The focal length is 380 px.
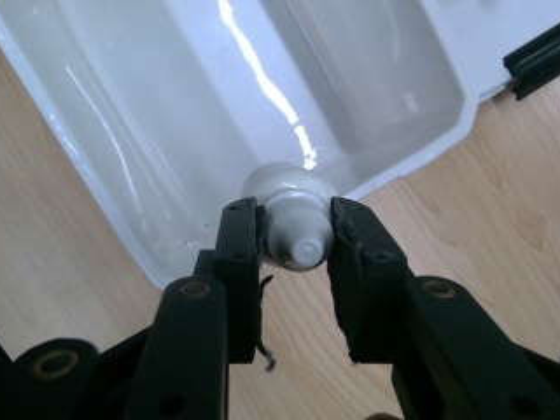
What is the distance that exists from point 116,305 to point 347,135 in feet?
0.74

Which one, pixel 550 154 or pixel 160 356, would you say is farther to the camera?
pixel 550 154

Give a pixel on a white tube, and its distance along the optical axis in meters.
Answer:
[294, 224], 0.101 meters

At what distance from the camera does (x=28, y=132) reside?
0.900 ft

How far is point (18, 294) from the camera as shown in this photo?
281 millimetres

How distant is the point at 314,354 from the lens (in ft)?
1.03

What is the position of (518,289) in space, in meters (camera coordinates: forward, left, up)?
(0.334, -0.205, -0.069)

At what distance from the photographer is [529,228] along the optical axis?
1.089ft

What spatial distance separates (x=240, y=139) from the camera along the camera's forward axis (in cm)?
29.3

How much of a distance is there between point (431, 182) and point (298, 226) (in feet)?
0.82

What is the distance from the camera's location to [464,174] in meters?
0.32

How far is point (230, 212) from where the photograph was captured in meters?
0.11

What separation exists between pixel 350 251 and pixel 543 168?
0.32 m

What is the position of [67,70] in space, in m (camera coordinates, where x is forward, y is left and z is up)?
(0.271, 0.156, 0.102)

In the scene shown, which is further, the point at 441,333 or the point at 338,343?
the point at 338,343

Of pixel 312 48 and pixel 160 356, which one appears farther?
pixel 312 48

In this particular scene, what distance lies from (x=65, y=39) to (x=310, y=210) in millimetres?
265

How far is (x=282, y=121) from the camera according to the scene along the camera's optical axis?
29.7 cm
